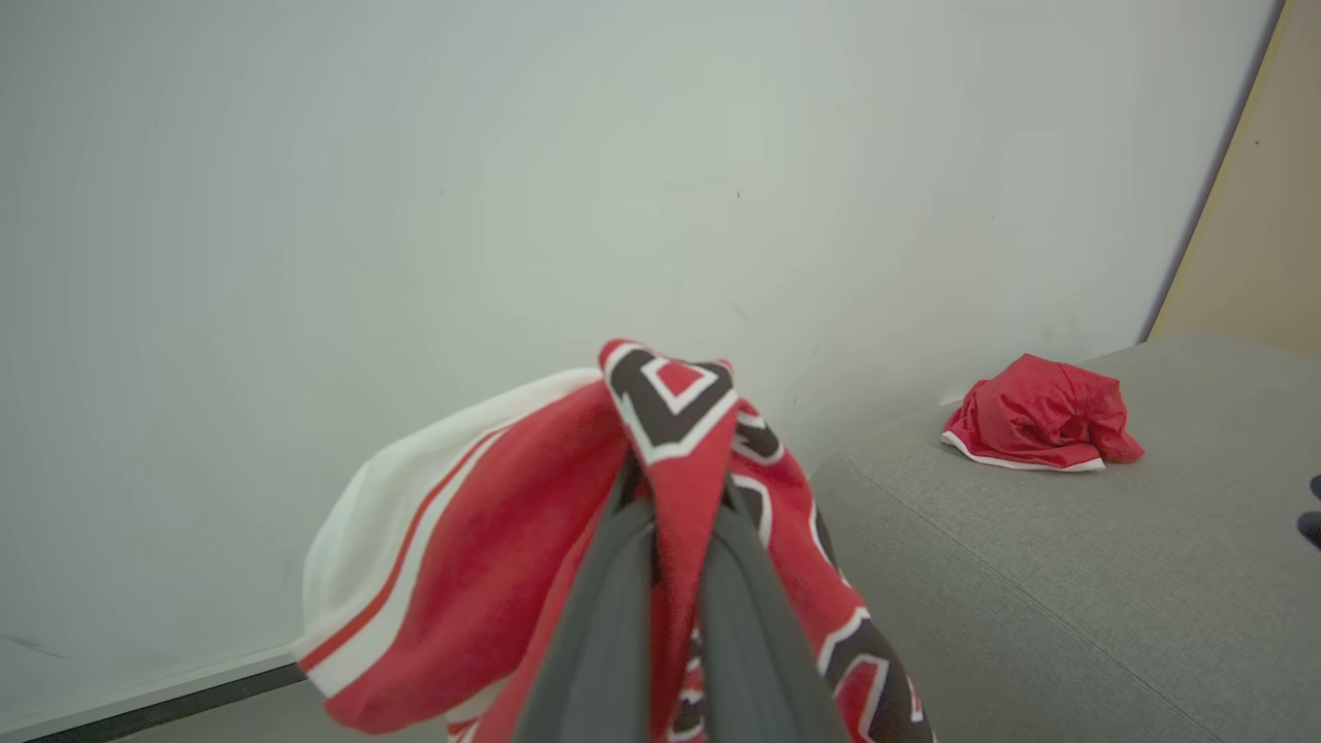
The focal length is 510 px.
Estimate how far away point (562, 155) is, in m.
0.55
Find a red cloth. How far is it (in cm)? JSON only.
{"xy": [1038, 419], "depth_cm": 50.2}
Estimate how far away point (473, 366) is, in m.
0.59
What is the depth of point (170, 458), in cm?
48.5
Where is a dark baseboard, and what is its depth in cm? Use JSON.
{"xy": [222, 695], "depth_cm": 59.1}
